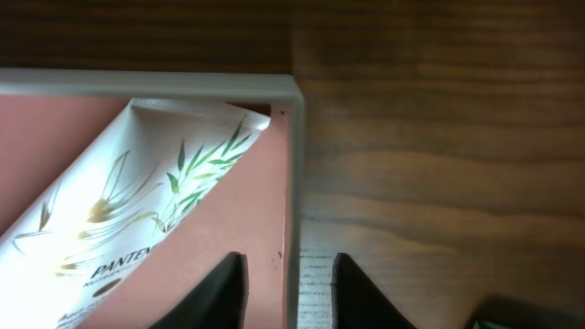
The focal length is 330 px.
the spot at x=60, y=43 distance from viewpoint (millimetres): 132
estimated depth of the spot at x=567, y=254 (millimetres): 167
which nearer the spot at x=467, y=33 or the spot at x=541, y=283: spot at x=467, y=33
